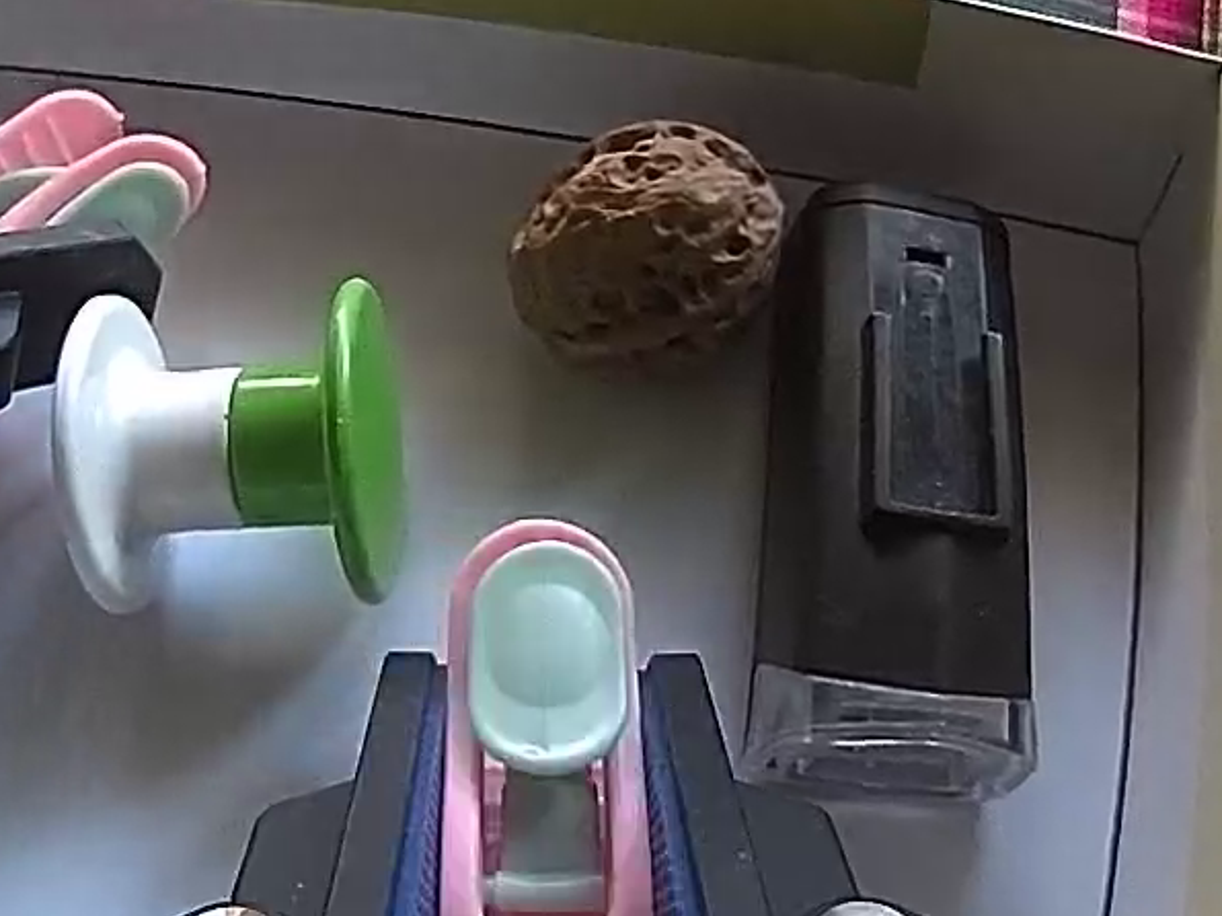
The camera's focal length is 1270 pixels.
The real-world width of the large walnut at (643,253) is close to 0.031 m.
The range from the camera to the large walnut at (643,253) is 0.130 m.
